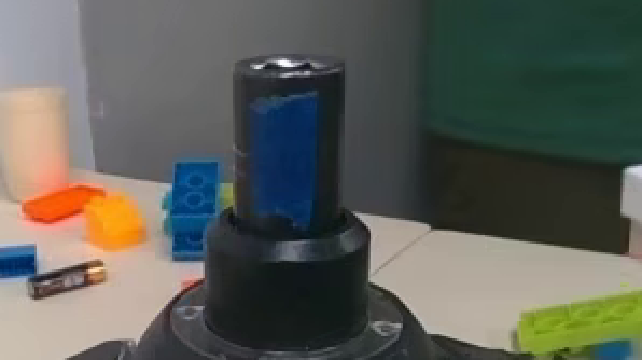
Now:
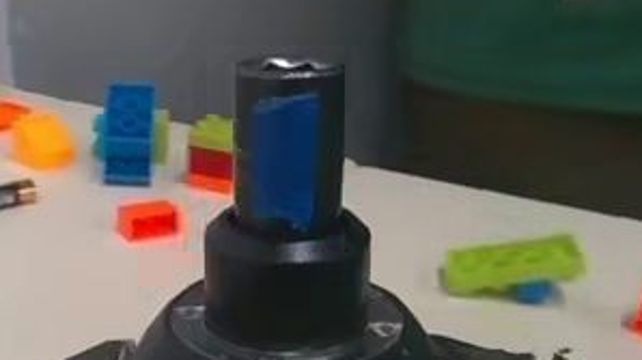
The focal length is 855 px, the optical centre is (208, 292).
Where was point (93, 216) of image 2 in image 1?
[159, 292]
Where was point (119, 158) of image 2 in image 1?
[185, 234]
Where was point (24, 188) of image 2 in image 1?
[93, 268]
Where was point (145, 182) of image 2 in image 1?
hidden
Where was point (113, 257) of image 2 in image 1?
hidden
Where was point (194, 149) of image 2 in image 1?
hidden
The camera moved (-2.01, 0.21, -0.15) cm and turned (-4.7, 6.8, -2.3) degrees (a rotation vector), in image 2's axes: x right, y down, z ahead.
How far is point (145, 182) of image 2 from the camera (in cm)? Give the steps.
In image 1: hidden, so can't triangulate
Depth by eye ≈ 55.5 cm
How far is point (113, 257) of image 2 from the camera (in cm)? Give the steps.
In image 1: hidden, so can't triangulate
Depth by eye ≈ 46.6 cm
